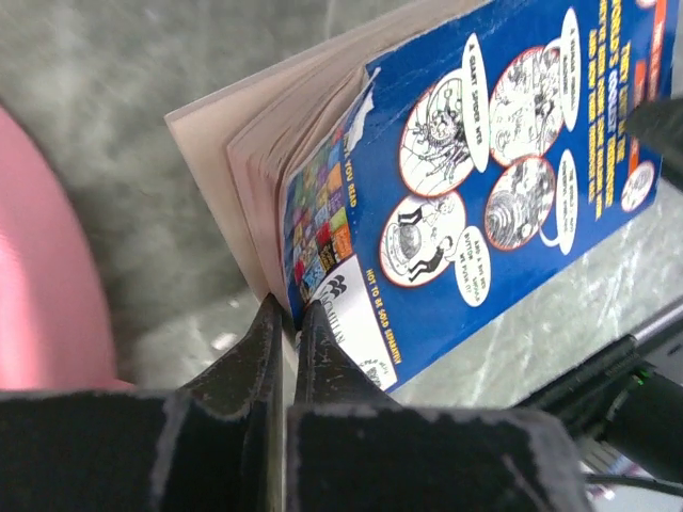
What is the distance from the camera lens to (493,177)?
0.168 meters

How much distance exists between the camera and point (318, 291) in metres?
0.142

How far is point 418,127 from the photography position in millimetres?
144

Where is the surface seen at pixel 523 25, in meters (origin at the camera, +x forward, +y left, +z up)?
(0.151, -0.059, 0.075)

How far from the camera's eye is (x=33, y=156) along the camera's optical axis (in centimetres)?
11.2

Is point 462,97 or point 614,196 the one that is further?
point 614,196

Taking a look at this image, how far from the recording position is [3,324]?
3.48 inches

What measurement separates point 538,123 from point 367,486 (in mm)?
168

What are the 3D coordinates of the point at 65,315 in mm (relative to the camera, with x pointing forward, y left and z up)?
(104, 65, -14)

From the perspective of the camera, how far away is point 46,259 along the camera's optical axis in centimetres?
10.0

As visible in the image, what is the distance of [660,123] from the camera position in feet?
0.567

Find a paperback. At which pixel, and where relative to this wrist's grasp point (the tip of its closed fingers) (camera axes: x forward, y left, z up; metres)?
[465, 181], offset (0.013, -0.056, 0.044)

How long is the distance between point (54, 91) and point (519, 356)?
25.8 centimetres

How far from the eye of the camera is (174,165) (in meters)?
0.138

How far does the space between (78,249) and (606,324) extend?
31.7 cm

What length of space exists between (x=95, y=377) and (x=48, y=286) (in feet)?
0.099

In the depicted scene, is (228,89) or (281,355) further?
(228,89)

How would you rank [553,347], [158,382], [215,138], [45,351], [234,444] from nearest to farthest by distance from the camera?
1. [234,444]
2. [45,351]
3. [215,138]
4. [158,382]
5. [553,347]
